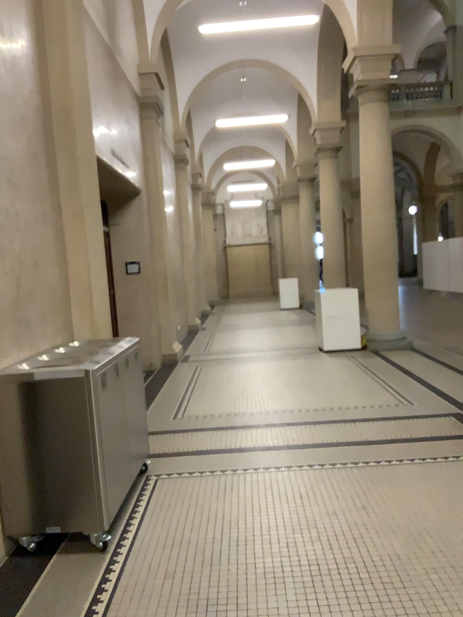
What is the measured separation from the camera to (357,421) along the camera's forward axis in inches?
177

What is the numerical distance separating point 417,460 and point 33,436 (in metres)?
2.58

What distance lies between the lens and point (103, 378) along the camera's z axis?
2.98m

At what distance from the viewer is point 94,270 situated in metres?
4.34

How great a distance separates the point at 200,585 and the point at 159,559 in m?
0.32

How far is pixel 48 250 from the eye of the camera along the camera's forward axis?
3.71m

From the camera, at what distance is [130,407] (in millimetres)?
3459

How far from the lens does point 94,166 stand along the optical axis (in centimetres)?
452

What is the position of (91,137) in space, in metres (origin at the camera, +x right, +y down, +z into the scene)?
(-1.22, -1.47, 4.50)

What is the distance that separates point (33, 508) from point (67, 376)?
0.78 m

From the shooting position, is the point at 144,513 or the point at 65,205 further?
the point at 65,205

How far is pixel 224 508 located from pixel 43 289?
1896 mm

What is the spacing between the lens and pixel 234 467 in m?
3.79

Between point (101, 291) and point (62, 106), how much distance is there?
59.8 inches

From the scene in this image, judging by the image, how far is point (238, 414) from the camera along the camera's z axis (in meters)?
4.92

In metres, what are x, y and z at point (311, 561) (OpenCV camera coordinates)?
(0.39, 1.26, 2.56)

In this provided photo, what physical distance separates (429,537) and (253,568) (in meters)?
0.94

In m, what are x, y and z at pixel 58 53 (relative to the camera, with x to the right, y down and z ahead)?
(-1.37, -2.00, 4.08)

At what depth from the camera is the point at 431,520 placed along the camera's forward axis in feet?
9.35
